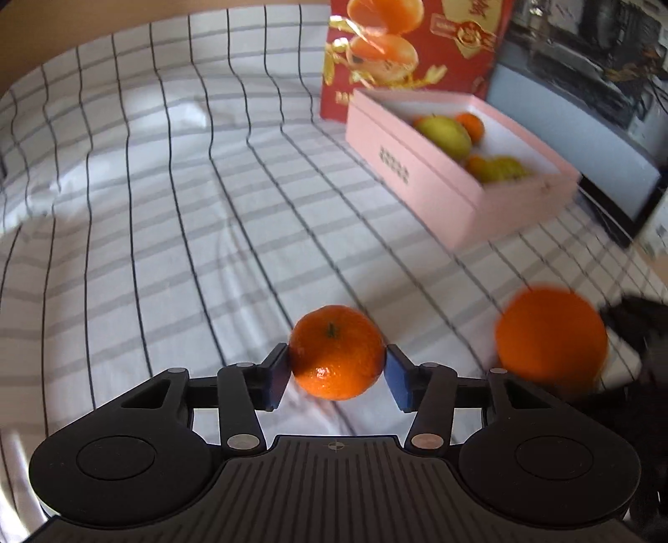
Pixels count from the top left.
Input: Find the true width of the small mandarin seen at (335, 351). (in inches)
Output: 1.7 inches.
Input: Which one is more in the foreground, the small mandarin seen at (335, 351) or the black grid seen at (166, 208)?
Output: The small mandarin.
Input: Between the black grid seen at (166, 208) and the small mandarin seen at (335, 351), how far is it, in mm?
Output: 221 millimetres.
